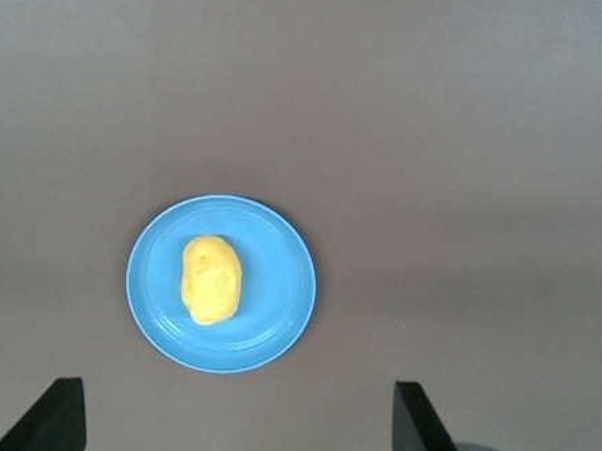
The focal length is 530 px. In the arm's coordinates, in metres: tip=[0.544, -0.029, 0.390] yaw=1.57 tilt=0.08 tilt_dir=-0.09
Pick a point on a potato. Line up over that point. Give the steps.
Potato: at (210, 278)
Spot straight below the gripper: (266, 187)
Gap right in the image: about -0.056 m
Gap up in the image: about -0.082 m
Image right, in the arm's axes = (cos(yaw), sin(yaw)) = (cos(1.57), sin(1.57)) = (0.001, 1.000)
Image up, in the arm's axes = (-sin(yaw), cos(yaw)) = (-1.000, 0.001)
Move = gap right * image right + gap up * image up = -0.056 * (0.001, 1.000) + (-0.082) * (-1.000, 0.001) = (0.082, -0.056) m
Goal = tip + move = (0.544, -0.029) + (0.082, -0.056) = (0.626, -0.085) m
Distance to move = sqrt(0.082^2 + (-0.056)^2) = 0.099 m
Lined up to begin with (within 0.02 m)? 0.099 >= 0.02, so no
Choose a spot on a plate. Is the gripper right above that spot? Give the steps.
Plate: at (275, 323)
Spot straight below the gripper: (266, 187)
Gap right in the image: about 0.007 m
Gap up in the image: about -0.147 m
Image right, in the arm's axes = (cos(yaw), sin(yaw)) = (cos(1.57), sin(1.57)) = (0.001, 1.000)
Image up, in the arm's axes = (-sin(yaw), cos(yaw)) = (-1.000, 0.001)
Move = gap right * image right + gap up * image up = 0.007 * (0.001, 1.000) + (-0.147) * (-1.000, 0.001) = (0.147, 0.007) m
Goal = tip + move = (0.544, -0.029) + (0.147, 0.007) = (0.691, -0.022) m
Distance to move = sqrt(0.147^2 + 0.007^2) = 0.147 m
Lined up (within 0.02 m)? 0.147 >= 0.02, so no
